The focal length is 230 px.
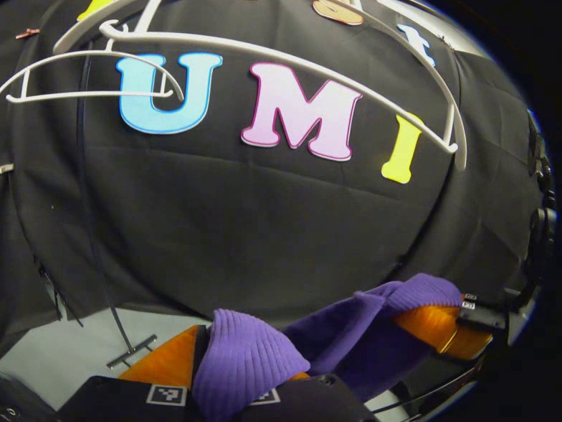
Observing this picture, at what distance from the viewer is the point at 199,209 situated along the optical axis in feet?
2.234

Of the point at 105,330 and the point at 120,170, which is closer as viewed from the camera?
the point at 120,170

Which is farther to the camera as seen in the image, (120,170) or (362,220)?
(362,220)

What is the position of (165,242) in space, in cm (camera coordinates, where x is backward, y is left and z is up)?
(-70.9, 39.4, -12.6)

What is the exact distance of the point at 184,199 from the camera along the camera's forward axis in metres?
0.657

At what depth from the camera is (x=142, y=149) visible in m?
0.559

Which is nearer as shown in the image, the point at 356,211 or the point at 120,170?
the point at 120,170

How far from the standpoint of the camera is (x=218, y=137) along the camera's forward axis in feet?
1.938

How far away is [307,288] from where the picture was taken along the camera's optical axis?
890 millimetres

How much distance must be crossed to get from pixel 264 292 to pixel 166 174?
63.2 centimetres

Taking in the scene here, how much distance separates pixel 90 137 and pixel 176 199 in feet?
1.245

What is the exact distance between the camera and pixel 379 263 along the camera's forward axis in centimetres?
86.0

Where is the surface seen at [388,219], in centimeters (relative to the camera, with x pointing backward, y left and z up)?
(-75.8, -38.9, -3.0)

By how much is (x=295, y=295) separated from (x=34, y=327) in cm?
126.9

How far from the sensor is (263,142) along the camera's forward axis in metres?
0.617

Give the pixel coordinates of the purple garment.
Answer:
[249,359]

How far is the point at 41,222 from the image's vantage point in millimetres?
533

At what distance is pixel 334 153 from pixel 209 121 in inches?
14.47
